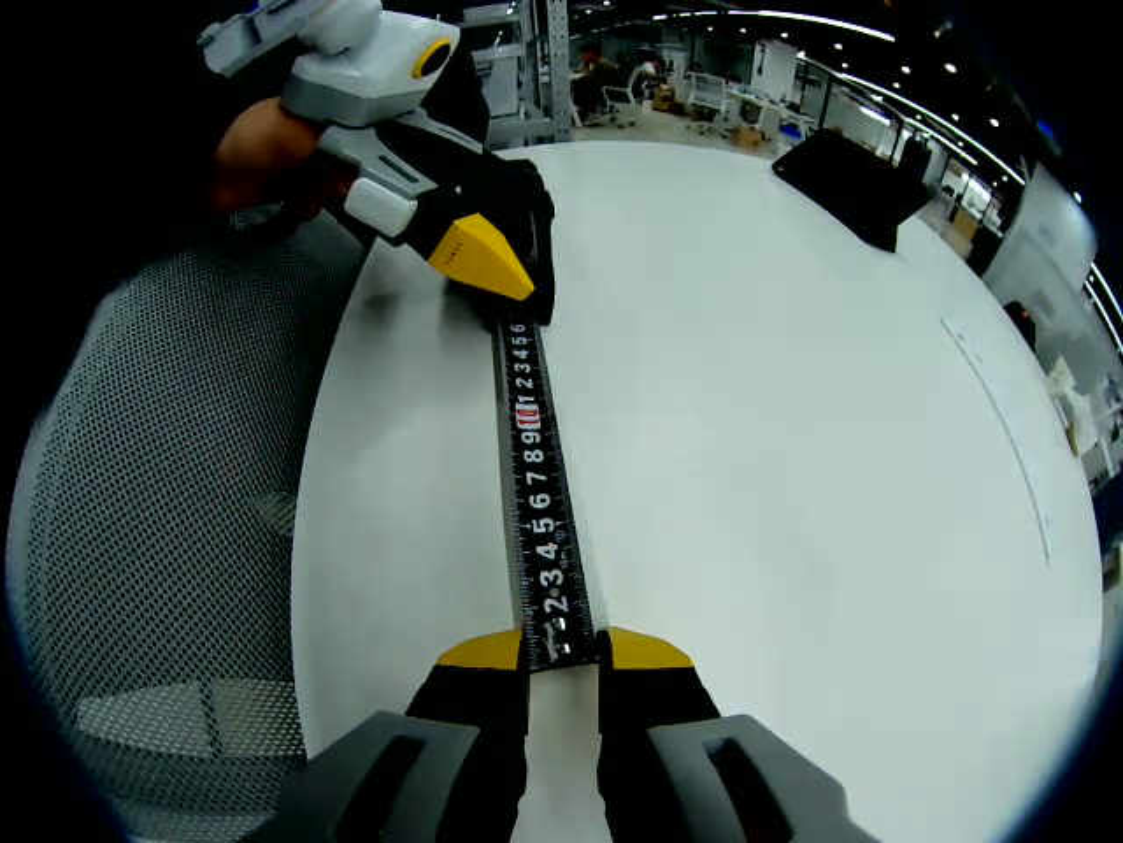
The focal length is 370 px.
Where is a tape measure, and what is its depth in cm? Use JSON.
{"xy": [548, 571], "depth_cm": 11.8}
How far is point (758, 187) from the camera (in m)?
0.308
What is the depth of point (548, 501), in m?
0.135
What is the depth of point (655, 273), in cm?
21.8
